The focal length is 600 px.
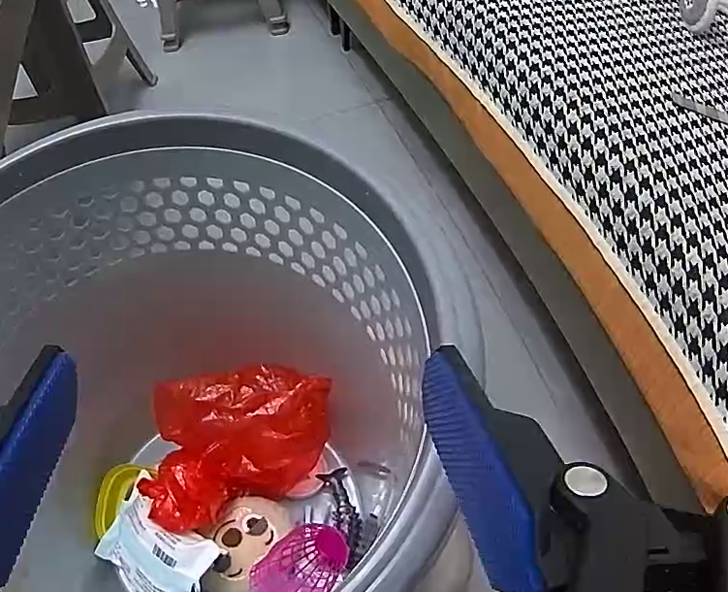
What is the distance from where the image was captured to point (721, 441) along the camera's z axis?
1.545 feet

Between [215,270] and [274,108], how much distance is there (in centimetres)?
112.4

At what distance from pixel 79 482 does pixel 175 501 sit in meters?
0.089

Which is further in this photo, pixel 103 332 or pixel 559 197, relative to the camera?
pixel 559 197

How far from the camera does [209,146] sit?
0.886 feet

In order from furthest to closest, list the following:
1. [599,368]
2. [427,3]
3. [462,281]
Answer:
1. [427,3]
2. [599,368]
3. [462,281]

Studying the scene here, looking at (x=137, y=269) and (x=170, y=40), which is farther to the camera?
(x=170, y=40)

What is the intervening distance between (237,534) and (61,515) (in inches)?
4.80

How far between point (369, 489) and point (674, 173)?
1.498 feet

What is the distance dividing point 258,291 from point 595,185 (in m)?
0.430

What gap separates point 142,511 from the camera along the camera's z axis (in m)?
0.352

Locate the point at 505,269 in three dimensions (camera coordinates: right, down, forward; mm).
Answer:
(249, -42, 1025)

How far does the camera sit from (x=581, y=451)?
2.730ft

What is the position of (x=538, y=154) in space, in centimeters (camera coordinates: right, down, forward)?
(21.1, -15.9, 67.3)

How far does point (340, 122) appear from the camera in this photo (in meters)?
1.316

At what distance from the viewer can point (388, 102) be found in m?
1.351

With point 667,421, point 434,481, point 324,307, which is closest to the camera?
point 434,481

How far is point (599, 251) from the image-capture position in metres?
0.608

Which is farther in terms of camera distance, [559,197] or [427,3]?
[427,3]

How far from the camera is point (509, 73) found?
696 mm

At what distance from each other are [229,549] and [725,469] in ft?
1.437

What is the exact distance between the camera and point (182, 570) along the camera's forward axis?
0.317 metres

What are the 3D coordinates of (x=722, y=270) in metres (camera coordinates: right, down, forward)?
(0.353, -0.012, 0.506)
